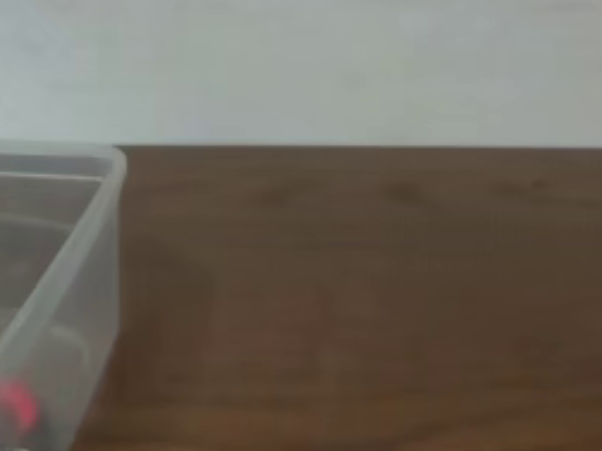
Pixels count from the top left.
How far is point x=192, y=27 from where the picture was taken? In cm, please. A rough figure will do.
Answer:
Approximately 57 centimeters.
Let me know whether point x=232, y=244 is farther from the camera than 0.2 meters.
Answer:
yes
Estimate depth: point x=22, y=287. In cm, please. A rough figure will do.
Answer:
It's roughly 41 centimeters from the lens.
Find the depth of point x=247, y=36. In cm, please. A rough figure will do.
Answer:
Estimated at 58 centimeters.
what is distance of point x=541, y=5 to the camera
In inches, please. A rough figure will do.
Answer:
About 23 inches from the camera.
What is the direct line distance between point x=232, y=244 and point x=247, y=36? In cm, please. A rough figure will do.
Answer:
About 18 centimeters, straight-line.
